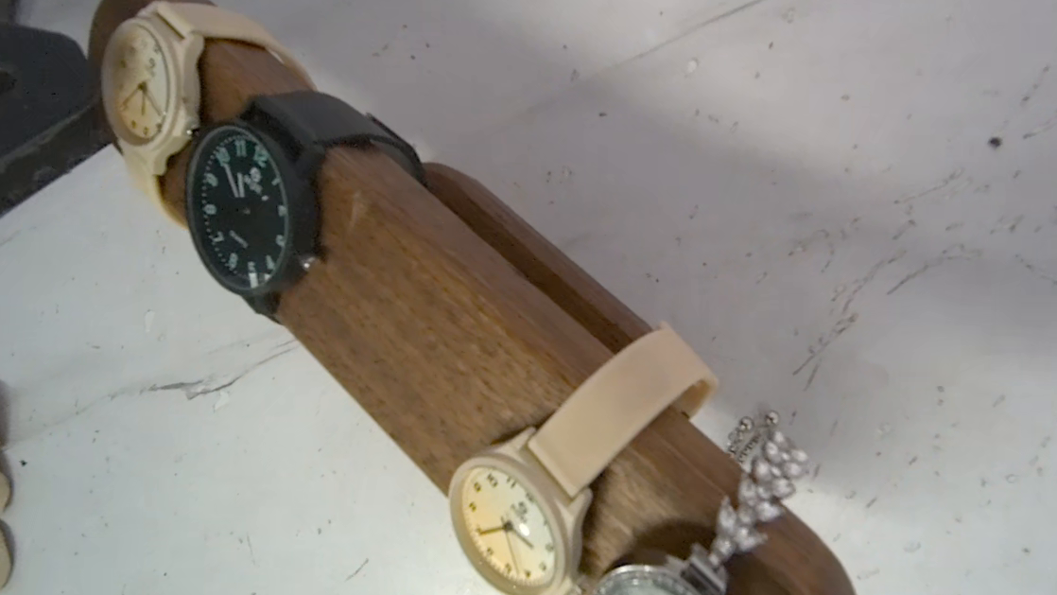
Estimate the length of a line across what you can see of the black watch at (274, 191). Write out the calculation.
Actual size ≈ 5.3 cm
Edge pixels: (200, 257), (363, 114)
Apparent size = √((363 − 200)² + (257 − 114)²) = 217 px
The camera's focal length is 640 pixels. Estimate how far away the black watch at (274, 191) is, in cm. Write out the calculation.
Distance from the camera = focal length × actual size ÷ apparent size = 640 × 5.3 ÷ 217 = 15.6 cm
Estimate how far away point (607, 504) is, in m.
0.13
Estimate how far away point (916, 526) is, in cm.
18.9
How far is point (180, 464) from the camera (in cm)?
28.5
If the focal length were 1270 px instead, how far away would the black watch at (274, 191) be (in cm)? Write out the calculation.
Distance from the camera = focal length × actual size ÷ apparent size = 1270 × 5.3 ÷ 217 = 31.0 cm
